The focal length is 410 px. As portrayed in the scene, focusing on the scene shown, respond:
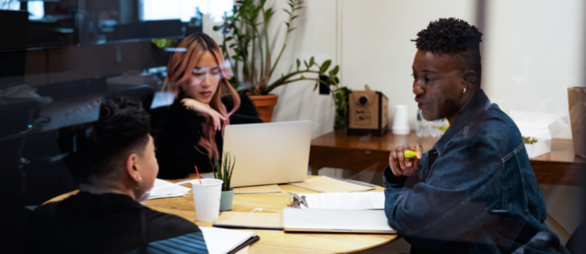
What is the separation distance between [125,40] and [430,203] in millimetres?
880

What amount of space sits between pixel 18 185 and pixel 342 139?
167cm

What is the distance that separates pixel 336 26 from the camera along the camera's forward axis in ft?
8.04

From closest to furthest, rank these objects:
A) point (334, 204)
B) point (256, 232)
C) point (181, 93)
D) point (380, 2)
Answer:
point (256, 232) → point (334, 204) → point (181, 93) → point (380, 2)

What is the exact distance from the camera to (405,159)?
1.29 m

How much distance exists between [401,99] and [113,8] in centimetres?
176

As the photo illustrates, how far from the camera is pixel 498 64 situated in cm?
115

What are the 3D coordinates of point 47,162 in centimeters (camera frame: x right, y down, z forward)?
(-54, 8, 91)

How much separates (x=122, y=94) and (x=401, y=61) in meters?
1.61

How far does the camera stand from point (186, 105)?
1523mm

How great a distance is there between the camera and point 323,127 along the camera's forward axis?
2516mm

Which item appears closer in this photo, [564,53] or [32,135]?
[32,135]

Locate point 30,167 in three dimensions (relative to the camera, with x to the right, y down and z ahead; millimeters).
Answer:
(-584, 89, 912)

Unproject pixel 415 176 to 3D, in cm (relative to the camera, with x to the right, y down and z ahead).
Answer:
(38, 15, 129)

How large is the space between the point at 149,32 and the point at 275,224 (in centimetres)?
60

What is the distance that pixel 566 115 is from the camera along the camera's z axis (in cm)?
112

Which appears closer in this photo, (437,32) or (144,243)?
(144,243)

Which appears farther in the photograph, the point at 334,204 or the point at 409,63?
the point at 409,63

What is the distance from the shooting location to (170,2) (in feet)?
3.79

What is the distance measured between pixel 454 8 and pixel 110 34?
3.13 feet

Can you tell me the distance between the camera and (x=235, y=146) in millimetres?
1378

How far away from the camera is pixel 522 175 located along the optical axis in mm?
1050

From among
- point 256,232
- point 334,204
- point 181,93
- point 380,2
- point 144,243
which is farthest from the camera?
point 380,2
